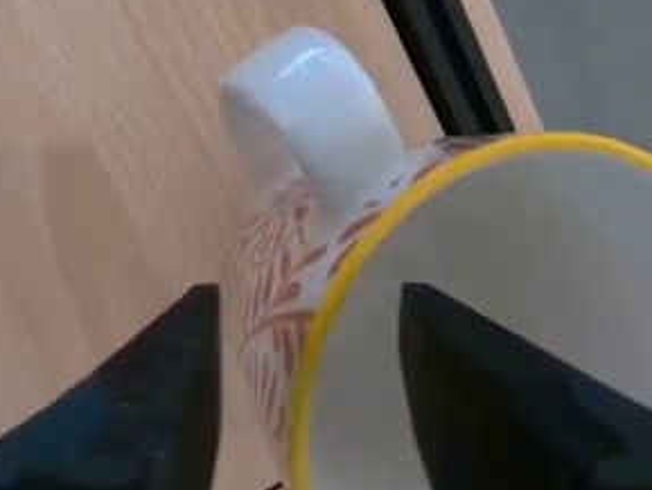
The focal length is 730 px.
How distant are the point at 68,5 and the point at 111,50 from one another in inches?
0.66

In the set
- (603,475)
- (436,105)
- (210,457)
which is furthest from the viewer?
(436,105)

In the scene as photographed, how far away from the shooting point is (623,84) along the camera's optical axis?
3.318 feet

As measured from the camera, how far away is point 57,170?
196 mm

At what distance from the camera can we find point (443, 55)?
9.47 inches

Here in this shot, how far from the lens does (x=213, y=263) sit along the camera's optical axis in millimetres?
216

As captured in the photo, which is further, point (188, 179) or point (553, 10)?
point (553, 10)

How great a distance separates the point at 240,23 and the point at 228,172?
0.144 feet

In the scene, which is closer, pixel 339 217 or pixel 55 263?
pixel 339 217

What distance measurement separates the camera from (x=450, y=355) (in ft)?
0.290

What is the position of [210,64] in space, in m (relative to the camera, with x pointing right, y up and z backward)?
(-0.034, 0.053, -0.207)

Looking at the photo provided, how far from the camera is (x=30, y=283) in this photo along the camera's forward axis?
19.9 cm

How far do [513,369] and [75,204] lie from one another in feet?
0.498

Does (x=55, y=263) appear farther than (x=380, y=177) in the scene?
Yes

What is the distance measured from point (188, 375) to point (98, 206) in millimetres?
139

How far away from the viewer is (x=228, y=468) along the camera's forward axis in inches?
9.09

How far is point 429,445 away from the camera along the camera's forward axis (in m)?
0.097

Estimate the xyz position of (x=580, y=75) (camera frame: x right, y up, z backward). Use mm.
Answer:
(334, 225, -981)

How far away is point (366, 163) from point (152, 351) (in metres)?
0.054

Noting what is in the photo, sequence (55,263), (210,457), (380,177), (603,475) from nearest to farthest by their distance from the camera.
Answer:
1. (603,475)
2. (210,457)
3. (380,177)
4. (55,263)

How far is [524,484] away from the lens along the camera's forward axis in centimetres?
7.3

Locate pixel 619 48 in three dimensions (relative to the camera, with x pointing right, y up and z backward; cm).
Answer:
(39.1, 26.5, -99.8)
